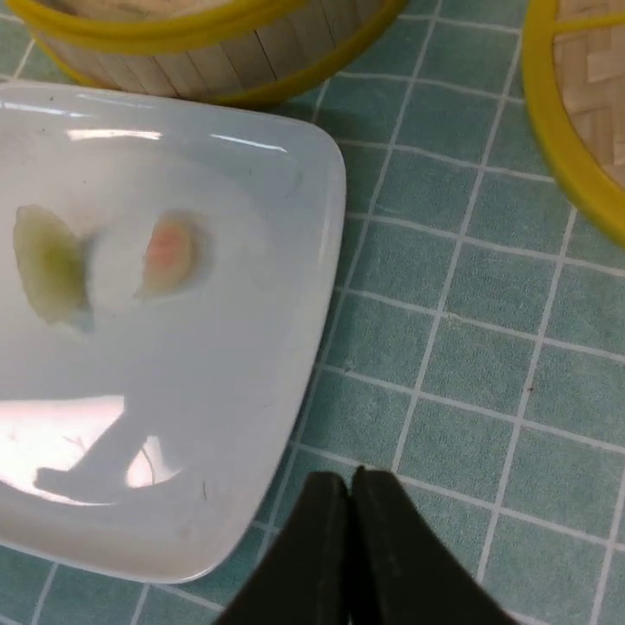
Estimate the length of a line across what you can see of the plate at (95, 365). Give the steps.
True size ≈ 23.7 cm
Edge pixels: (15, 549), (184, 104)
Size in the image = sqrt((184 - 15)^2 + (549 - 104)^2) = 476 px
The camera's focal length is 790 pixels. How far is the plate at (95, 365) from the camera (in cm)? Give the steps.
Distance = focal length * true size / size in the image = 790 * 23.7 / 476 = 39.3 cm
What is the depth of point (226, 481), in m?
0.366
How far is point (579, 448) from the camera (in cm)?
33.9
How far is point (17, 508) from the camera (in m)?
0.388
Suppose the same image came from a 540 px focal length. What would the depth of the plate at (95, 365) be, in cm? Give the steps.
Distance = focal length * true size / size in the image = 540 * 23.7 / 476 = 26.9 cm
